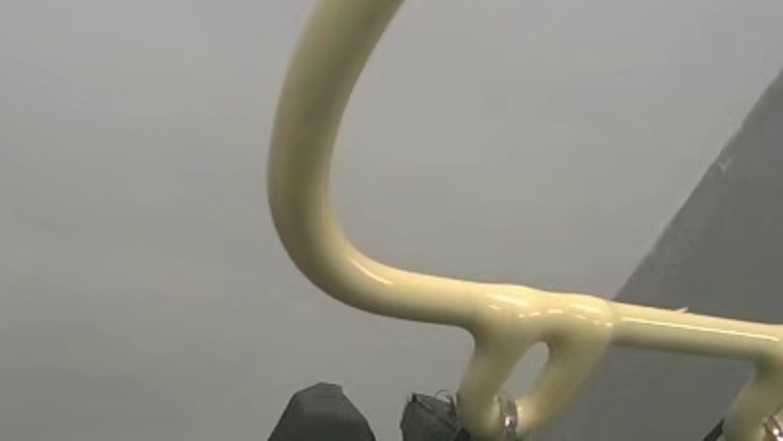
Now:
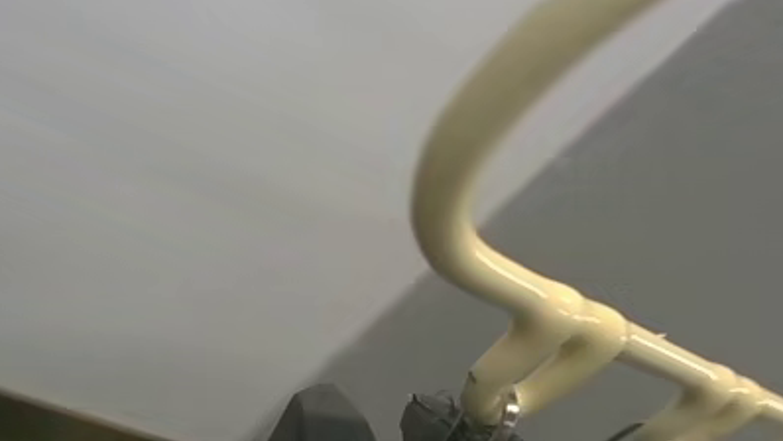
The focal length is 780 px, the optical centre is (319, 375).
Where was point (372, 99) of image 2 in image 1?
[520, 141]
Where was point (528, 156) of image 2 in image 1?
[705, 152]
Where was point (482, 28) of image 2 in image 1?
[619, 38]
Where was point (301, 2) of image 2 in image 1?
[426, 71]
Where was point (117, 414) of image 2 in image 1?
out of view
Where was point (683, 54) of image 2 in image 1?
out of view
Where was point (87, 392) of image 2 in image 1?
out of view
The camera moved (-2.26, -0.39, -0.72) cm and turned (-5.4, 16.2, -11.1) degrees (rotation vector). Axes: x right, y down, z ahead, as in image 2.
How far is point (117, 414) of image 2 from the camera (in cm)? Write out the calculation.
Match in image 1: out of view, so can't triangulate
Depth by eye ~ 95.3 cm
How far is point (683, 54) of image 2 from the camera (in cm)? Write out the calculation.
Match in image 1: out of view, so can't triangulate
Depth by eye ~ 74.6 cm
